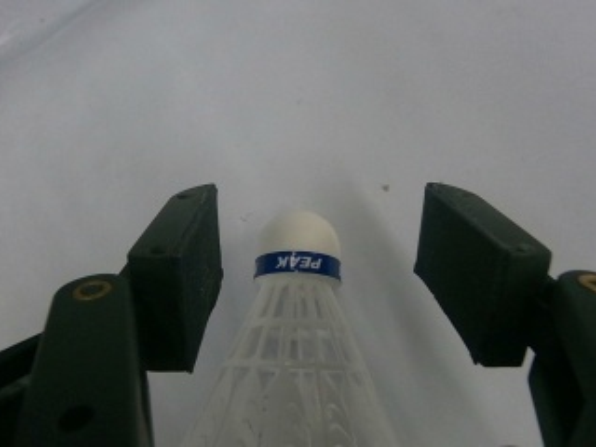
What's the depth to the spot at [352, 419]?
=> 5.1 inches
What's the depth to the spot at [343, 410]?
=> 5.1 inches
What's the depth to the spot at [192, 300]?
=> 3.3 inches
What's the depth to the spot at [395, 241]?
=> 5.3 inches
What's the depth to the spot at [176, 401]?
=> 5.2 inches
What's the depth to the spot at [315, 62]?
=> 5.5 inches
Report the depth value at the spot at [589, 82].
=> 5.4 inches
